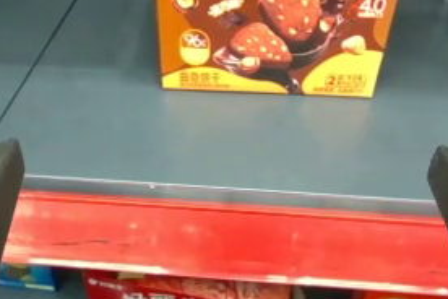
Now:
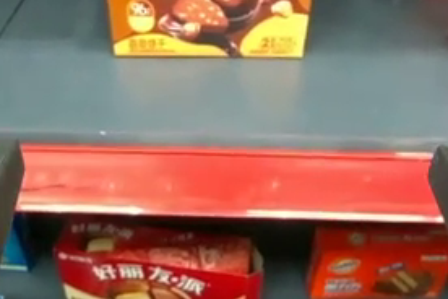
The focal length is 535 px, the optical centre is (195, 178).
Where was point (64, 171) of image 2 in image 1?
[105, 225]
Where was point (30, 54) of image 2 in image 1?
[70, 83]
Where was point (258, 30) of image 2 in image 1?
[325, 66]
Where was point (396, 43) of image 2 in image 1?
out of view
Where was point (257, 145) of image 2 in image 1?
[324, 204]
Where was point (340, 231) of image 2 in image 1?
hidden
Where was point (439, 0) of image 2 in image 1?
out of view
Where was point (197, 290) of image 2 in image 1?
out of view
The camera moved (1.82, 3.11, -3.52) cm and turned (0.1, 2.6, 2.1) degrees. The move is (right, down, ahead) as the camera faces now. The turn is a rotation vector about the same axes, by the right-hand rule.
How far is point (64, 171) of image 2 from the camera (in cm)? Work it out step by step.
Match in image 1: (105, 225)
Lens distortion: small
Corrected for the turn = (105, 225) rotated by (-0.1, -2.6, -2.1) degrees = (82, 230)
Parallax in y = 230 - 171 = 59 px
Pixels from centre = 230 - 178 = 52 px
Depth = (focal length * move down - pixels from centre * move ahead) / parallax = (535 * 3.11 - 52 * (-3.52)) / 59 = (1663.85 - (-183.04)) / 59 = 1846.89 / 59 = 31.3 cm
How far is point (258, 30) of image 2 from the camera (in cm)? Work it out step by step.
Match in image 1: (325, 66)
Lens distortion: small
Corrected for the turn = (325, 66) rotated by (-0.1, -2.6, -2.1) degrees = (295, 64)
Parallax in x = 295 - 258 = 37 px
Pixels from centre = 295 - 195 = 100 px
Depth = (focal length * move right - pixels from centre * move ahead) / parallax = (535 * 1.82 - 100 * (-3.52)) / 37 = (973.7 - (-352)) / 37 = 1325.7 / 37 = 35.8 cm
